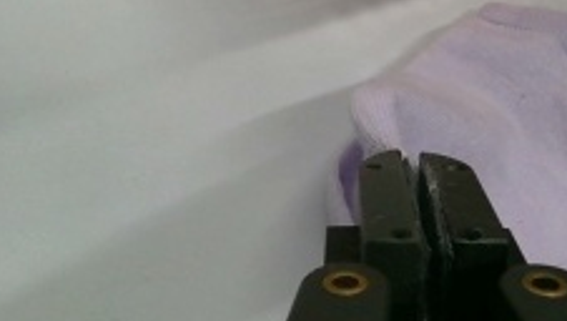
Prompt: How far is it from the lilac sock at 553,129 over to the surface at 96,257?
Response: 6.0 inches

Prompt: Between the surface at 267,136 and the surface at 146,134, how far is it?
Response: 1.3 inches

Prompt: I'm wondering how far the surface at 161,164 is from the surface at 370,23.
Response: 3.8 inches

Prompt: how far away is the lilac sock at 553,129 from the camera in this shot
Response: 7.3 inches

